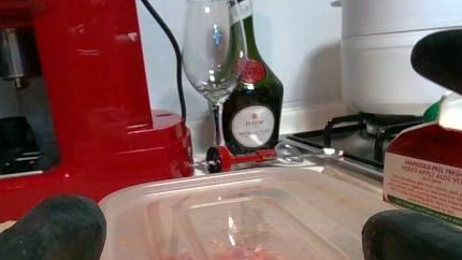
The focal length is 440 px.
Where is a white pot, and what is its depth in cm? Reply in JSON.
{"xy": [381, 84], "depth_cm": 52.1}
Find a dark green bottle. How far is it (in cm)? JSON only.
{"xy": [253, 109], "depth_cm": 55.7}
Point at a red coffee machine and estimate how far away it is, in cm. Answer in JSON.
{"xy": [44, 3], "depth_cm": 38.6}
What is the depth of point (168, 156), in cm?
45.0
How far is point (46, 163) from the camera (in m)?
0.458
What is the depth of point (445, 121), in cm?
21.3
